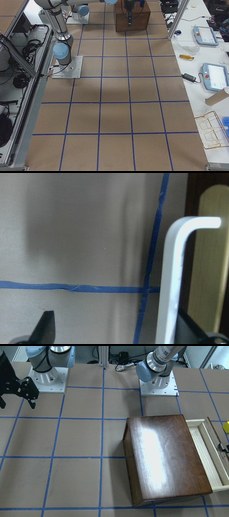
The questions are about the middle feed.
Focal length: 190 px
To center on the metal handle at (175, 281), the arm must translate right.
